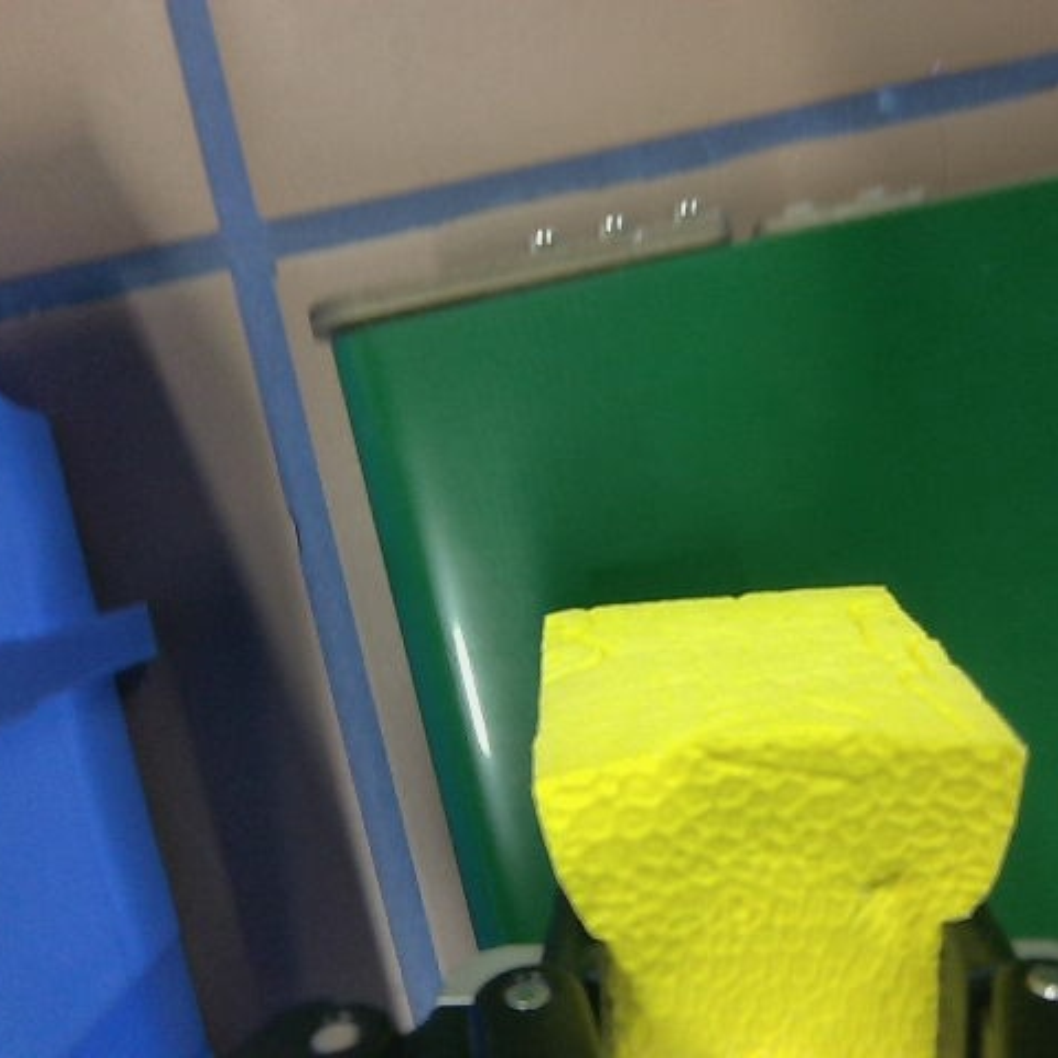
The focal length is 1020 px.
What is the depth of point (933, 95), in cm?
25.7
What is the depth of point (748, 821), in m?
0.13
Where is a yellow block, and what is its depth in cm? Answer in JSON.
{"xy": [776, 783], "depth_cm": 12.6}
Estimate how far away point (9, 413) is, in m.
0.24
